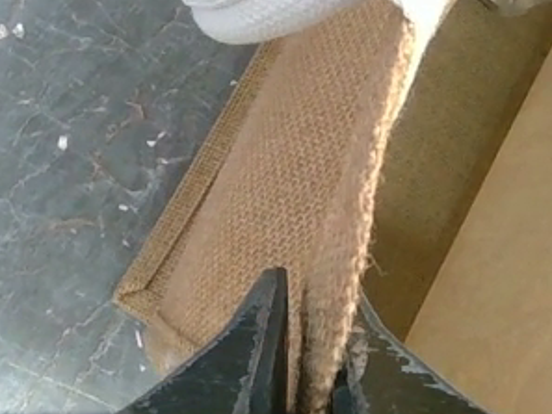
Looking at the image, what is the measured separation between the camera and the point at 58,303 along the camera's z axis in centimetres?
32.1

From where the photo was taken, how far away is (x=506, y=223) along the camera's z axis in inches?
13.02

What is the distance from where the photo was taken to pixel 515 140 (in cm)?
35.9

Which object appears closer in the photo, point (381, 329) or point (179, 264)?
point (381, 329)

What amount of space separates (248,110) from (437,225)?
0.113 meters

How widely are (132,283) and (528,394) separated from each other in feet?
0.563

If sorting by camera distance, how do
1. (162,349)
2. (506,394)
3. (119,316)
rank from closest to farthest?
(506,394) → (162,349) → (119,316)

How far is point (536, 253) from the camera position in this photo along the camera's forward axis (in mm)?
300

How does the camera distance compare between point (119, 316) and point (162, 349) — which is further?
point (119, 316)

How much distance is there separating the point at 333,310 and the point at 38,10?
0.846ft

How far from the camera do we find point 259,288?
0.429 feet

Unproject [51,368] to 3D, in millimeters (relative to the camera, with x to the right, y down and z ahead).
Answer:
(-97, 70, 320)

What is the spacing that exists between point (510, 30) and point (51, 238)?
0.805 ft

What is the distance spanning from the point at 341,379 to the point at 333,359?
0.035 ft

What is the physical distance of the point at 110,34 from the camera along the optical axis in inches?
12.84

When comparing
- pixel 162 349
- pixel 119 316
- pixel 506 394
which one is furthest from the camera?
pixel 119 316

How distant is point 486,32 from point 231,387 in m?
0.316

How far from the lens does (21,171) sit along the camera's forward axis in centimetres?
31.7

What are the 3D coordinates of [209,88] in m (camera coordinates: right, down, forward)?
(-0.031, -0.055, 0.336)

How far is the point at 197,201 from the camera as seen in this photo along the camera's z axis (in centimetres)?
33.0

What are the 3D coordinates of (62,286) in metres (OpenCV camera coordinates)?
(-0.092, 0.034, 0.321)

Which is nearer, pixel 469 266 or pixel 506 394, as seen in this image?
pixel 506 394

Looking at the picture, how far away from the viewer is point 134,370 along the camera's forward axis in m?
0.328
